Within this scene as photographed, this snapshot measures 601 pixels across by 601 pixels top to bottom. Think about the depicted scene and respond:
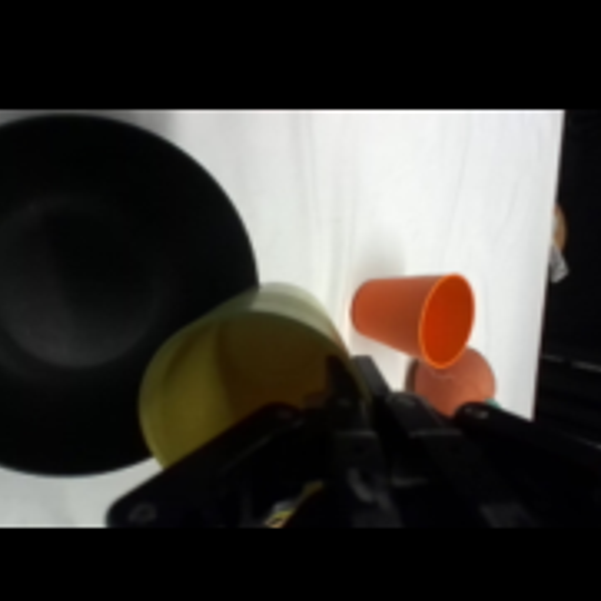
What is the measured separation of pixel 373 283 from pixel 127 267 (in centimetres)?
22.8

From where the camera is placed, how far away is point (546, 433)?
0.105m

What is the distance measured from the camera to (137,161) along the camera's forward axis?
0.215 m

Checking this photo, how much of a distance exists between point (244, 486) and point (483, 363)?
0.449 meters

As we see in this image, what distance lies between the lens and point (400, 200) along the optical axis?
43.2cm

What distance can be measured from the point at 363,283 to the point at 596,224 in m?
1.145

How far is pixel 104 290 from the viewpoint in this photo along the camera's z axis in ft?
0.809

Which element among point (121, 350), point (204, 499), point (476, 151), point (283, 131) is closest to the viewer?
point (204, 499)

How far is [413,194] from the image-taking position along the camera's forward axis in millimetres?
447

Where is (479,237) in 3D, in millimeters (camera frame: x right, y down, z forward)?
(241, -85, 559)

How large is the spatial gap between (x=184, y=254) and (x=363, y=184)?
8.07 inches

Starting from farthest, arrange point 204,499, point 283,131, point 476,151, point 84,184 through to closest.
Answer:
point 476,151, point 283,131, point 84,184, point 204,499

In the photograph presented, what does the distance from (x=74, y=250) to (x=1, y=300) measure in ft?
0.154

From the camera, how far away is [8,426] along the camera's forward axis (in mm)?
188

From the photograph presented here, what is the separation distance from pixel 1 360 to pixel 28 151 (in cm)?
11.1

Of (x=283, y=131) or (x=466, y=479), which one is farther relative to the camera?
(x=283, y=131)

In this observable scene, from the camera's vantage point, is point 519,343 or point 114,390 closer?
point 114,390

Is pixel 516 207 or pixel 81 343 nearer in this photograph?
pixel 81 343

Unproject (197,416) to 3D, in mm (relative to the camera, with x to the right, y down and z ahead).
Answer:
(-44, 50, 167)

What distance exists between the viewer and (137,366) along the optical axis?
256mm

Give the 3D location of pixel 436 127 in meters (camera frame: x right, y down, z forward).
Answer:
(0.150, -0.191, 0.465)

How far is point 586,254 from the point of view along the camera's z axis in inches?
48.60

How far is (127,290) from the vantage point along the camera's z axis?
255 mm
